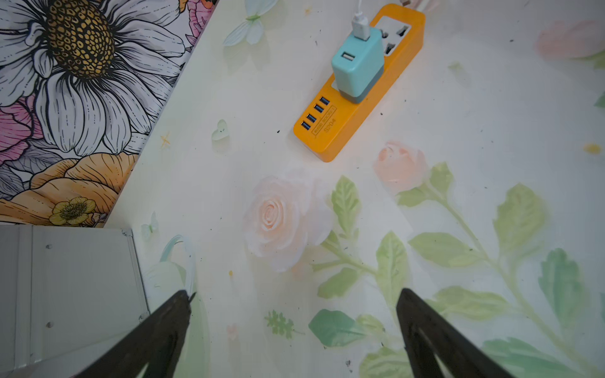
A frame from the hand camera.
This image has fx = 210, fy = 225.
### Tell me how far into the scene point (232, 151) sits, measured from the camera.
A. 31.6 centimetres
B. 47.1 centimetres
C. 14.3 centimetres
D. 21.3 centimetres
A.

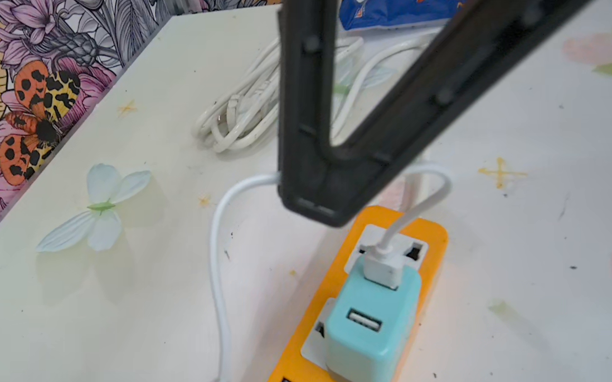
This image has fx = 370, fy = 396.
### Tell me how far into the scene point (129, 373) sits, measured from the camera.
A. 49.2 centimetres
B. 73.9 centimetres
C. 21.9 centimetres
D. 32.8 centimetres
C.

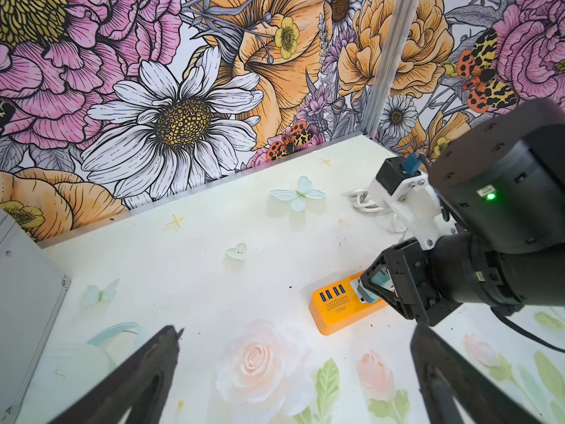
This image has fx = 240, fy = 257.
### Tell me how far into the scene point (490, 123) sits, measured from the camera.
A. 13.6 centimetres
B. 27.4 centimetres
A.

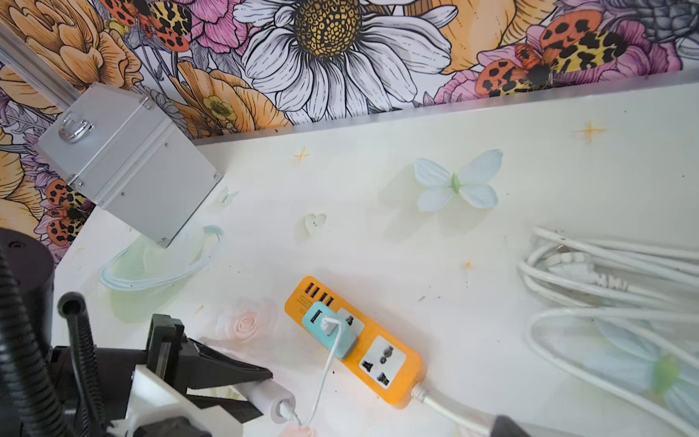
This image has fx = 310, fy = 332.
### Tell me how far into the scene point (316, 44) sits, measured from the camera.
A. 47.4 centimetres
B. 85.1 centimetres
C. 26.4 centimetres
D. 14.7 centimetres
A.

